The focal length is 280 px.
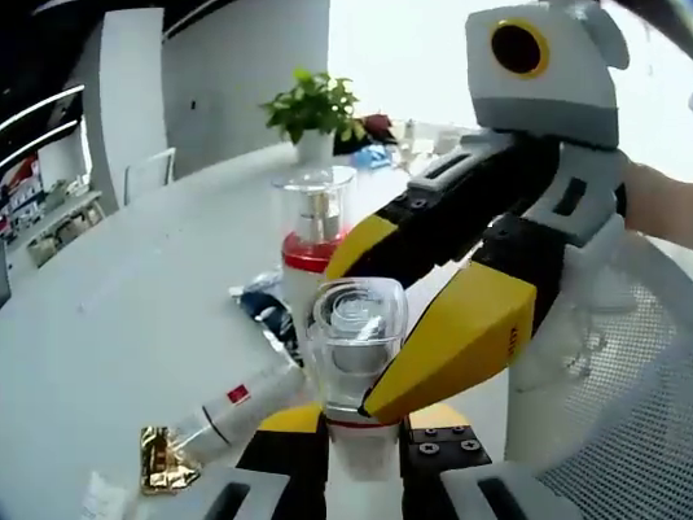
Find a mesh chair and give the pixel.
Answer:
(637, 396)

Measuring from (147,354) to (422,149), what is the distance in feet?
3.440

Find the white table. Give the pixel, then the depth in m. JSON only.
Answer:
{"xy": [145, 292], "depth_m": 0.323}

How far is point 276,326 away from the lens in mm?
264

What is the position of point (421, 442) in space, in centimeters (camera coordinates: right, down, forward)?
(2.4, 5.7, 7.1)

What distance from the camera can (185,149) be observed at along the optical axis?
2.553 meters

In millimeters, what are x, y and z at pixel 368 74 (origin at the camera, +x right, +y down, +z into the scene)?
(165, -1503, 1842)

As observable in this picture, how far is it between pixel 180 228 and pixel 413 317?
502 millimetres

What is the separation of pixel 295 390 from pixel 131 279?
0.367 metres

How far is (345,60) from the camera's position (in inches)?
71.83

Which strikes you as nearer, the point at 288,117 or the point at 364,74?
the point at 288,117

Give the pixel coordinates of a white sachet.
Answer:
(104, 512)

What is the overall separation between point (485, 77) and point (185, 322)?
343 millimetres

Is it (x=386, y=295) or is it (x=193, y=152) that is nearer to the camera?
(x=386, y=295)

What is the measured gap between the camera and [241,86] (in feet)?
6.920

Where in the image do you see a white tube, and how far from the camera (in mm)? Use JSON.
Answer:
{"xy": [236, 409], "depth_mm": 160}

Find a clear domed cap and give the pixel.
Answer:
[355, 324]

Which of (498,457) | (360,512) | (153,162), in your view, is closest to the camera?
(360,512)

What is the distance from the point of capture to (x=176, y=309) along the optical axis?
11.54 inches

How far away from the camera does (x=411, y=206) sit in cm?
10.4

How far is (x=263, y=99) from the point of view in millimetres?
2150

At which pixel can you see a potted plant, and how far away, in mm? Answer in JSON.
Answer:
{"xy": [314, 104], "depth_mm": 826}

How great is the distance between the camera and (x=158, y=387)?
196 mm
